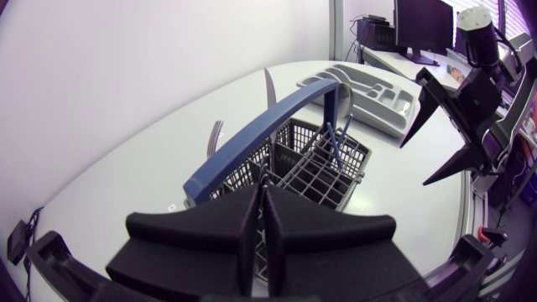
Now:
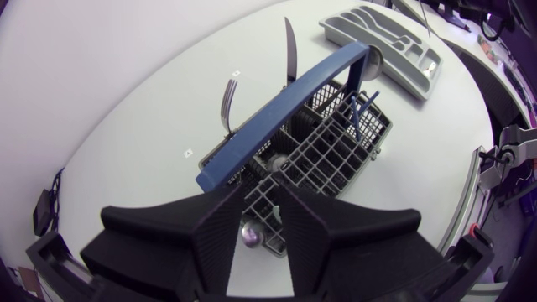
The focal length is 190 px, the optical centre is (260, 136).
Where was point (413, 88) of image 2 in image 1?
[389, 127]
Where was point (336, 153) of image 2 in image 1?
[321, 180]
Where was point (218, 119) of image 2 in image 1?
hidden
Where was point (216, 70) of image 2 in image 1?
[201, 131]
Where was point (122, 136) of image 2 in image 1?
[106, 186]
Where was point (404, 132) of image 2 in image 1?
[386, 165]
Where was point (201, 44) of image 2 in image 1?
[187, 107]
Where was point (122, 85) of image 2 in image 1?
[109, 137]
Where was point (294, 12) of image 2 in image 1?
[273, 77]
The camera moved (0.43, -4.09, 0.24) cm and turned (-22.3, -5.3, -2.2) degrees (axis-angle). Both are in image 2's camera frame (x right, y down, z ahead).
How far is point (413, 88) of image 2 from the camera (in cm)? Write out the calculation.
Same point in image 1: (389, 127)
Lens distortion: too large to triangulate
Depth ≈ 32.9 cm
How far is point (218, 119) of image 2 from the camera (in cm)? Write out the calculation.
Same point in image 1: hidden, so can't triangulate
Depth ≈ 40.5 cm
